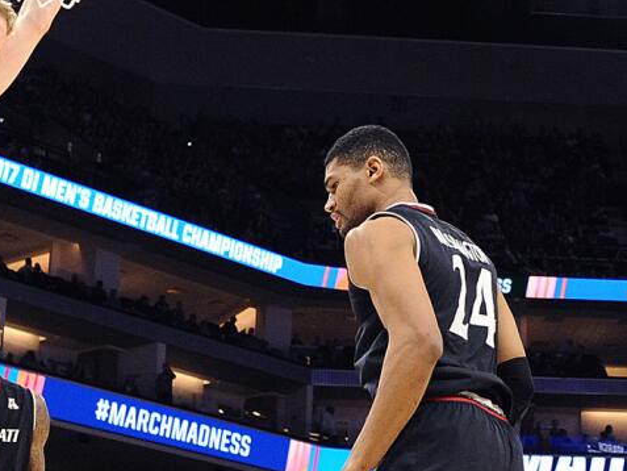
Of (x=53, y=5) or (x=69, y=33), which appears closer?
(x=53, y=5)

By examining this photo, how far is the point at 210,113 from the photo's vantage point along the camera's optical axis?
142 ft

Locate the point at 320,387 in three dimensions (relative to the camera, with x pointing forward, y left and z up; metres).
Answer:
(40.03, -0.17, -4.09)

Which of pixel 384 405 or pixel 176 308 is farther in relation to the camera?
pixel 176 308

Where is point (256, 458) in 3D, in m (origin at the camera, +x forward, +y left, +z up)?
(34.52, 1.32, -5.20)

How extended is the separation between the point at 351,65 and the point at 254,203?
260 inches

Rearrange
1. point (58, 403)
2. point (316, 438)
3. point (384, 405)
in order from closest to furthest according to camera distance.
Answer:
1. point (384, 405)
2. point (58, 403)
3. point (316, 438)

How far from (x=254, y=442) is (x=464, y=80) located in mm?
14725

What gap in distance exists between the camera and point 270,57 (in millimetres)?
43577

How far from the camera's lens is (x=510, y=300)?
3924 cm

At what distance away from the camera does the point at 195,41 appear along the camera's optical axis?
141 ft

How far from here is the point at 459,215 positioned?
4115 cm

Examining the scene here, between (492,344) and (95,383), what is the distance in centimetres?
2725

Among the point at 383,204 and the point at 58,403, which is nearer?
the point at 383,204

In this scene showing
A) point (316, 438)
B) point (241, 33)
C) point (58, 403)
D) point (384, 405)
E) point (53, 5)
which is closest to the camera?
point (384, 405)

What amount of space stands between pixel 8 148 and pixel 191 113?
34.6 ft

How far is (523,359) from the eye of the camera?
5323 millimetres

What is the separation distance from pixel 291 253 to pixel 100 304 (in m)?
6.31

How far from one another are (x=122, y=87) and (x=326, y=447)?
12.5m

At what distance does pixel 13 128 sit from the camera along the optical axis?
34426 millimetres

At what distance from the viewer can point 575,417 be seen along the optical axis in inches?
1668

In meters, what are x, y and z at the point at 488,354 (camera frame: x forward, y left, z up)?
(5.02, -0.58, -0.40)

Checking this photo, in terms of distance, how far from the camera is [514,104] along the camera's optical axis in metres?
45.0
